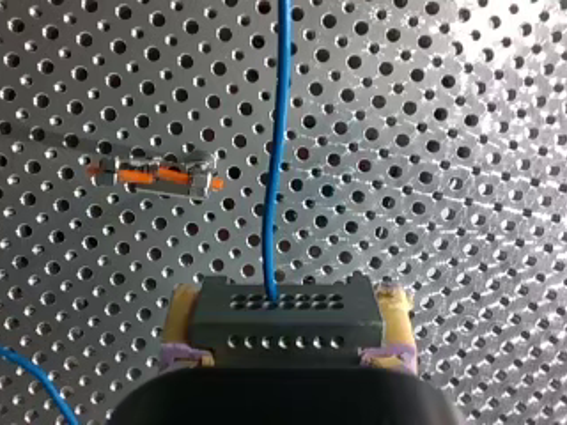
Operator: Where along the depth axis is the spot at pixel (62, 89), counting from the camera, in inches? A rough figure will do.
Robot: 13
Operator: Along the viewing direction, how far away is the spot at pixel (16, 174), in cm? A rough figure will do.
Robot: 32
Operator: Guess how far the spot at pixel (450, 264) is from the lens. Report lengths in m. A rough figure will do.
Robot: 0.35
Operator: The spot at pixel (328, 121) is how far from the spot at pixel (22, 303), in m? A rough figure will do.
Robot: 0.22
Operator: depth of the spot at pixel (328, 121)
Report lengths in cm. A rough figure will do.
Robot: 33
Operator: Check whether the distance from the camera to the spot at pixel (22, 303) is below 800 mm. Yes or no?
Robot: yes
